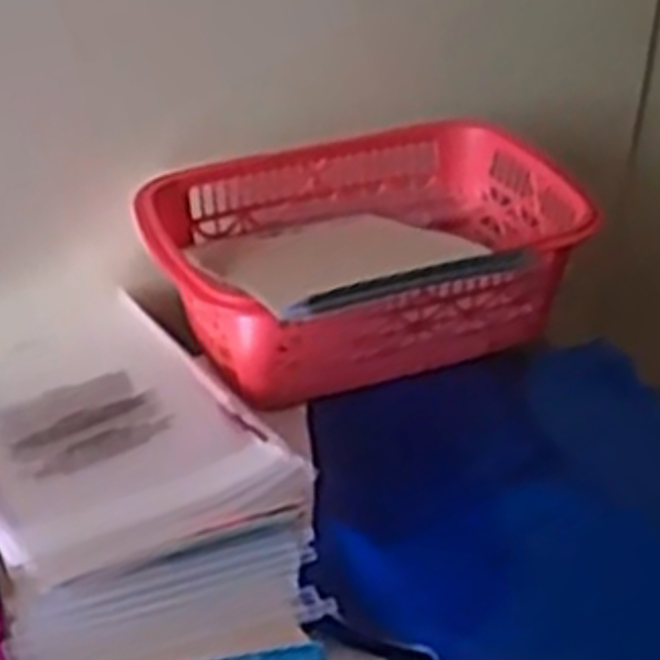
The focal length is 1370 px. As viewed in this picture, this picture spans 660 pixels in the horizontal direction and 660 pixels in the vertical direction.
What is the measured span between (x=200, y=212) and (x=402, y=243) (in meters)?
0.115

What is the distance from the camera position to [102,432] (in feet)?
2.092

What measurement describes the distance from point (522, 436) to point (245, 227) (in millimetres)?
191

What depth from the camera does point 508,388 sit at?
2.322 feet

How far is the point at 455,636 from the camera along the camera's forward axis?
54.1cm

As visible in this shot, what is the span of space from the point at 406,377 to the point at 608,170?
30.6 centimetres

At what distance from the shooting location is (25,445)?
0.634 meters

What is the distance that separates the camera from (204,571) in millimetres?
568

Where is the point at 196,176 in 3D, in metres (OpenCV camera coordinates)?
(-0.071, -0.082, 0.733)

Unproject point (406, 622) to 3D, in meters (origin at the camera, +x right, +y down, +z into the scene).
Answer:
(0.031, 0.117, 0.546)

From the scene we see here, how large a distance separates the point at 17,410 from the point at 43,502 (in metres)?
0.075

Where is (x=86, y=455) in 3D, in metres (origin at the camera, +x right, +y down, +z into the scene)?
(-0.112, 0.057, 0.625)

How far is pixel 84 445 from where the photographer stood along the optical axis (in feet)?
2.073

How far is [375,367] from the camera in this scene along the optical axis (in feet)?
2.236

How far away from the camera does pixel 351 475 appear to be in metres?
0.640

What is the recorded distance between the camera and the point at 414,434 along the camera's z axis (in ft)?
2.215
